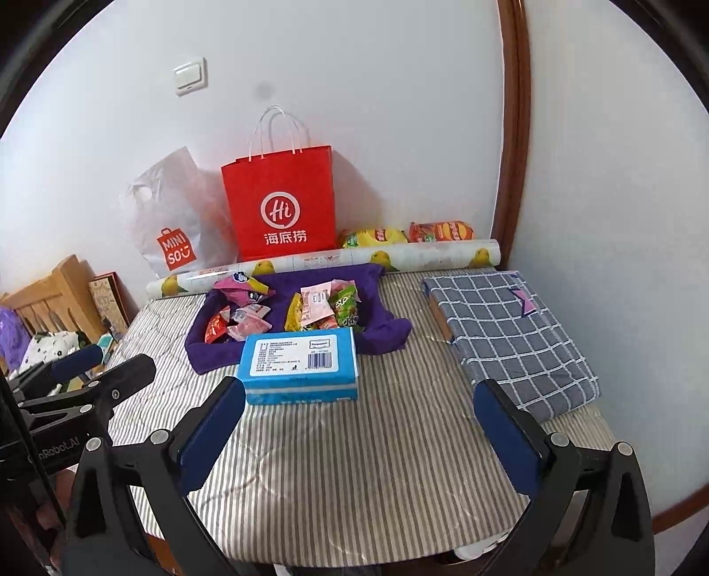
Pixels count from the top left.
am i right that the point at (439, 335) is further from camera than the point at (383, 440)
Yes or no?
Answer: yes
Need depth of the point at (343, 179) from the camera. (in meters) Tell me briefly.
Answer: About 0.619 metres.
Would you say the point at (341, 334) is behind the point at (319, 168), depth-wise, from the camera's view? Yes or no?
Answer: no
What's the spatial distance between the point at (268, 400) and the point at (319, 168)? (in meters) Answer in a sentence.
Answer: The distance is about 0.429 metres.
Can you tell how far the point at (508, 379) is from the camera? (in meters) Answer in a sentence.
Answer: It's 0.331 metres away.
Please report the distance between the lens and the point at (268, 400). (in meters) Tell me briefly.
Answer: Somewhere near 0.335 metres.
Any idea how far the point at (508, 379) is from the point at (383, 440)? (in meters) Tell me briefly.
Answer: Just about 0.190 metres.
